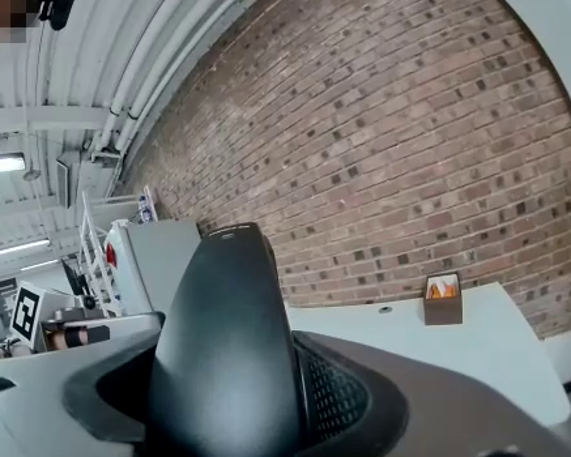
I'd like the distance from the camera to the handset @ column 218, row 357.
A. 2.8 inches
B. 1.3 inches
A

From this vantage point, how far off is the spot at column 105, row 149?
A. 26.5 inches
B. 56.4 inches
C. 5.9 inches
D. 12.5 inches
B

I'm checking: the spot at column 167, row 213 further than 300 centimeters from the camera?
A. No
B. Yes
A

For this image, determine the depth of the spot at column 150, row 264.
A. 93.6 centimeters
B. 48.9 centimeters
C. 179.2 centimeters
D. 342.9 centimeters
A

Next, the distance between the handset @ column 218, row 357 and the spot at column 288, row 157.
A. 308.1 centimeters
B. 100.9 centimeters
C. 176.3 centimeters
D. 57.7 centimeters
B

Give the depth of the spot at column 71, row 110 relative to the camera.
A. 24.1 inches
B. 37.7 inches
B

